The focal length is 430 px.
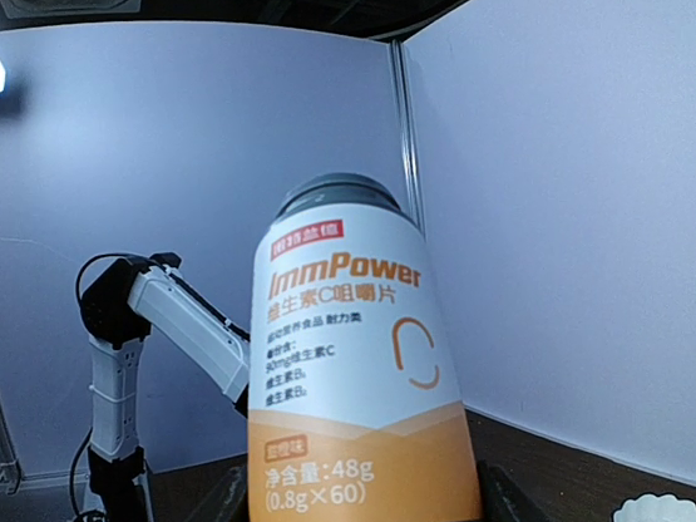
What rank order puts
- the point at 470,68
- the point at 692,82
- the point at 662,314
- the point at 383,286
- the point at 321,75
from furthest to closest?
the point at 321,75 > the point at 470,68 > the point at 662,314 > the point at 692,82 > the point at 383,286

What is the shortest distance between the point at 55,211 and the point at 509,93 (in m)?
0.92

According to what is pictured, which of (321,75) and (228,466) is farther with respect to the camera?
(321,75)

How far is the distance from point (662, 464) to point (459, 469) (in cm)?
74.1

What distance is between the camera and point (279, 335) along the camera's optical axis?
0.298ft

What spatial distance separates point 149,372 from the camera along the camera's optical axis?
0.77 metres

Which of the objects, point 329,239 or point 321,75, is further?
point 321,75

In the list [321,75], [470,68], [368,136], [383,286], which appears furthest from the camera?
[368,136]

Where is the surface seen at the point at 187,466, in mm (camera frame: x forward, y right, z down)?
(745, -324, 410)

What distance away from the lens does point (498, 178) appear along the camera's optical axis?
833 millimetres

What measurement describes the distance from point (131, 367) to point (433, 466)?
0.53 m

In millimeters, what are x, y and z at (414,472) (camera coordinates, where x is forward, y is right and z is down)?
(70, 12, 38)

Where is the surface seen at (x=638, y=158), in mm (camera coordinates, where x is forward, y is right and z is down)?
(555, 463, -164)

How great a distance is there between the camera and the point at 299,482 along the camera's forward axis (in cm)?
7.0

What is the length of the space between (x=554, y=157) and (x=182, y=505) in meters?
0.91

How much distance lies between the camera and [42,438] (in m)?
0.65

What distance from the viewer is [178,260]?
1.646ft

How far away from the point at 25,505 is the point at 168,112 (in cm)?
81.8

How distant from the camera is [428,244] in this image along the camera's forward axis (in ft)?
3.47

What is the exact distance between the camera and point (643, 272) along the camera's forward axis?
22.40 inches

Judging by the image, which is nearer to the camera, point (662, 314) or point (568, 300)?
point (662, 314)

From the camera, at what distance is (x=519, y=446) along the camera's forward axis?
714 millimetres

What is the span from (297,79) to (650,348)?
900 millimetres
